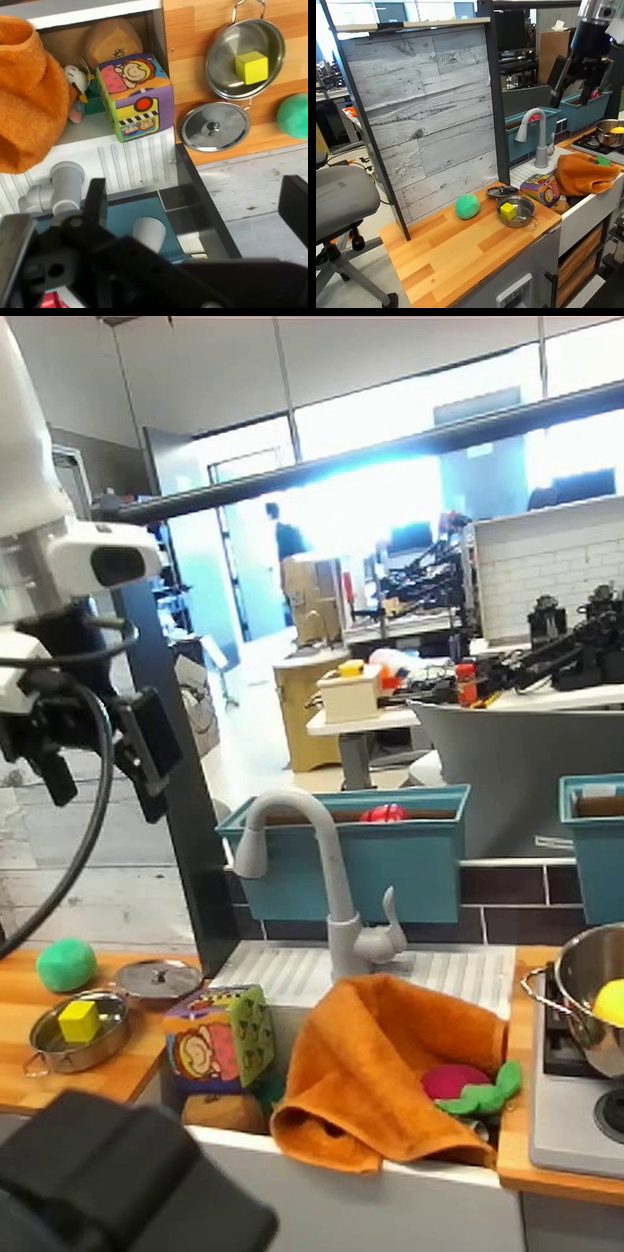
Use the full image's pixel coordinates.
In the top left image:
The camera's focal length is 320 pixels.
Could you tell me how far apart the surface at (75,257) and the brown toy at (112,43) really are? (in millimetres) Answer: 359 millimeters.
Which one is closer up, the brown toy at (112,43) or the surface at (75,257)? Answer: The surface at (75,257).
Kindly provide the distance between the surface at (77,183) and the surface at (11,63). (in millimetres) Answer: 186 millimeters.
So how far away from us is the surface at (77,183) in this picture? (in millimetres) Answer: 470 millimeters.
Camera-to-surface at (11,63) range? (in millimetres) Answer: 374 millimeters.
